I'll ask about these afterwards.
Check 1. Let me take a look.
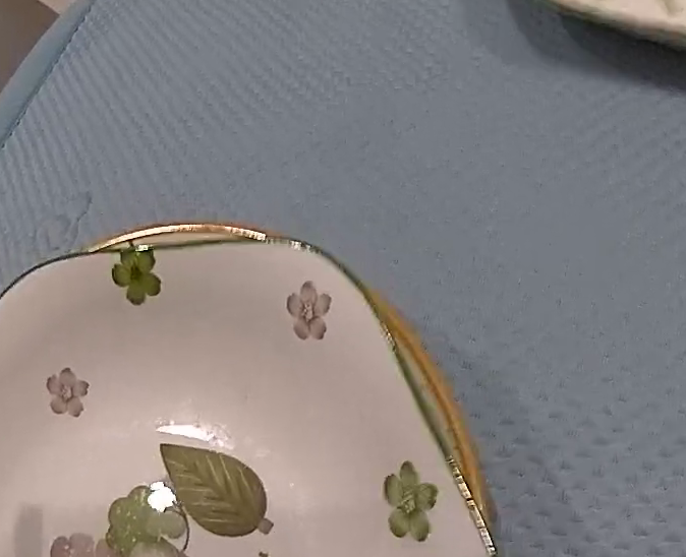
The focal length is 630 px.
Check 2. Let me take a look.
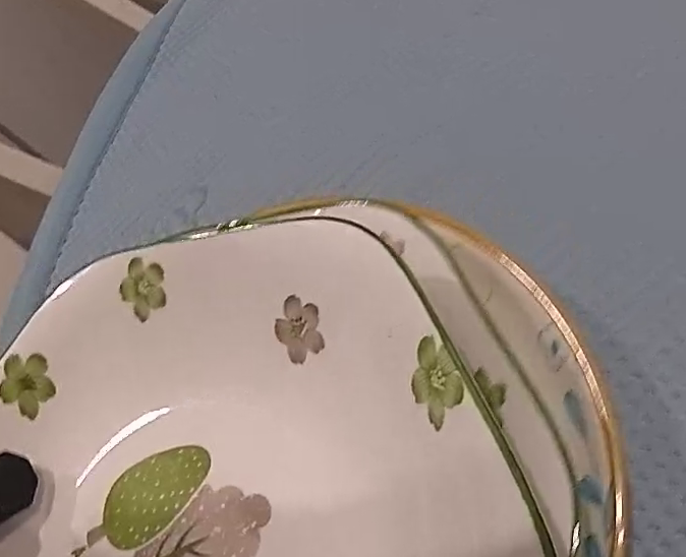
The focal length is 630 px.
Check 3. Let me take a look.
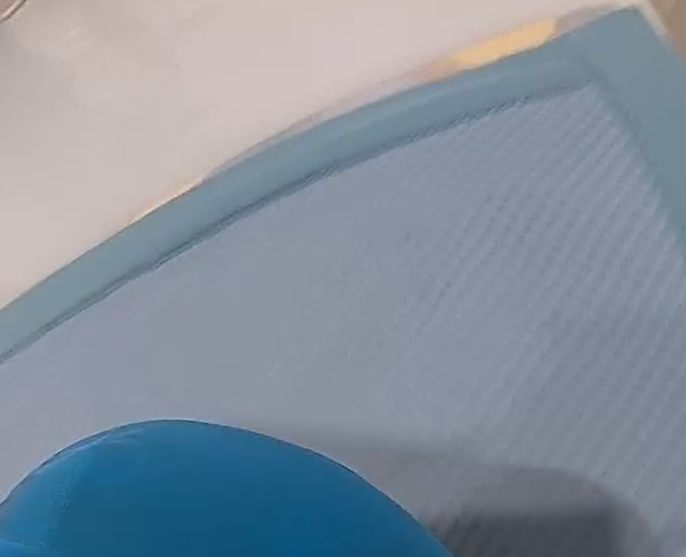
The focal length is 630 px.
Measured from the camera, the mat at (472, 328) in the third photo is 20.2 centimetres away.
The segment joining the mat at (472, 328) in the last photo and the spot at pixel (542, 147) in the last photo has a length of 7.2 centimetres.
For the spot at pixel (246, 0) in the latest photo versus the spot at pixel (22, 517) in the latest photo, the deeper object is the spot at pixel (246, 0) in the latest photo.
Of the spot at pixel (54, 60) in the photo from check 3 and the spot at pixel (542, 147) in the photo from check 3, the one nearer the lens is the spot at pixel (542, 147) in the photo from check 3.
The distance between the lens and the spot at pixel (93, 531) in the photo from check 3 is 7.1 centimetres.
